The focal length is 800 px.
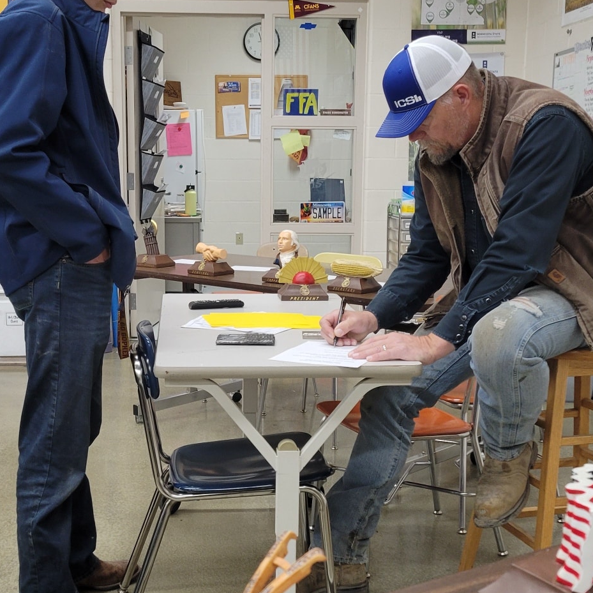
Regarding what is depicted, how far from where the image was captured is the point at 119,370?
16.4ft

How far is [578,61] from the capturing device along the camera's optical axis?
4.80 meters

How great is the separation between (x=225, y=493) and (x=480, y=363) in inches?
26.9

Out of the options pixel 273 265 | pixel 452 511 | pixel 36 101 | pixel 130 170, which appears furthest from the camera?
pixel 130 170

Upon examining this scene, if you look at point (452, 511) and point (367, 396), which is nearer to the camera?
point (367, 396)

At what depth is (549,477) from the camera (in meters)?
2.06

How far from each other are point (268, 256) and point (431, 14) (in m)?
2.28

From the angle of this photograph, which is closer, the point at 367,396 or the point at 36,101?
the point at 36,101

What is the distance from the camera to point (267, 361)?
1.85 metres

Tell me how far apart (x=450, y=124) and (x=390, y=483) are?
3.17 ft

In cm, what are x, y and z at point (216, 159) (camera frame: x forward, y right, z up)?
(763, -77, 130)

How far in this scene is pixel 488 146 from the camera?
2.05m

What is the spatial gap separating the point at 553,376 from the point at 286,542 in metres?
1.46

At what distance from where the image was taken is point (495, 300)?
1919 millimetres

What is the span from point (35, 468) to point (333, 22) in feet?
15.2

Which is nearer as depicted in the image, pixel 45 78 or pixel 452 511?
pixel 45 78

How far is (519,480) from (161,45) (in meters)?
5.24

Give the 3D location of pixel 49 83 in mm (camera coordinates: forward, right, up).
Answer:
(1721, -535, 460)

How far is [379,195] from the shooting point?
19.1 ft

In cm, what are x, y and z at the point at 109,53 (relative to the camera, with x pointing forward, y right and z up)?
(555, -130, 169)

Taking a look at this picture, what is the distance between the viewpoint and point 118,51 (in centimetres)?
551

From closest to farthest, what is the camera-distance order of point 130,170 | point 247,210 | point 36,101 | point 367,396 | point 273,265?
point 36,101, point 367,396, point 273,265, point 130,170, point 247,210

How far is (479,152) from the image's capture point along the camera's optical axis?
2.06 m
